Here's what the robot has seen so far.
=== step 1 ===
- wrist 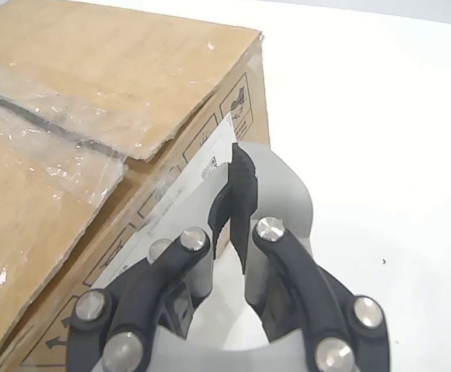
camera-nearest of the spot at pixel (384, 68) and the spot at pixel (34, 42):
spot at pixel (34, 42)
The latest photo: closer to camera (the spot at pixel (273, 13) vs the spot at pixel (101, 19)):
spot at pixel (101, 19)
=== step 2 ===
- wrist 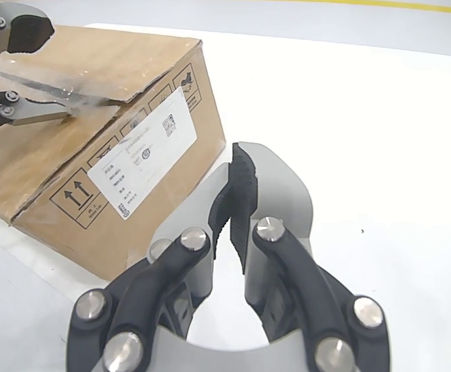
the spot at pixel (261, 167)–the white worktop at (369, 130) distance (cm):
35.0
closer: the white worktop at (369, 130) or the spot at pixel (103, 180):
spot at pixel (103, 180)
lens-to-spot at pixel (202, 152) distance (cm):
37.0
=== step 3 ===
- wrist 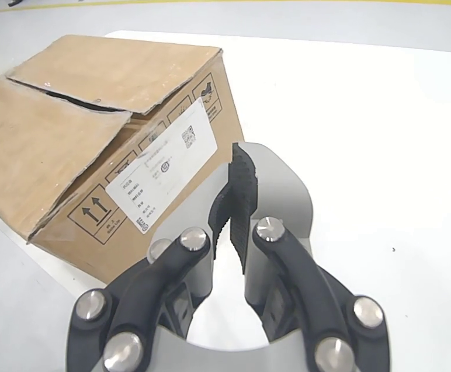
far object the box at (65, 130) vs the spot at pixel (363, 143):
spot at pixel (363, 143)
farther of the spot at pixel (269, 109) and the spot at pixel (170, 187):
spot at pixel (269, 109)
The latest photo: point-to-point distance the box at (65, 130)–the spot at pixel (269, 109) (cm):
30.4
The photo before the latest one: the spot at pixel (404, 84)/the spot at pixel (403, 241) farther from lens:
spot at pixel (404, 84)
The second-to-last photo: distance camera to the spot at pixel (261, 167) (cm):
10.7
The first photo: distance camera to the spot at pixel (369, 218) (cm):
27.0
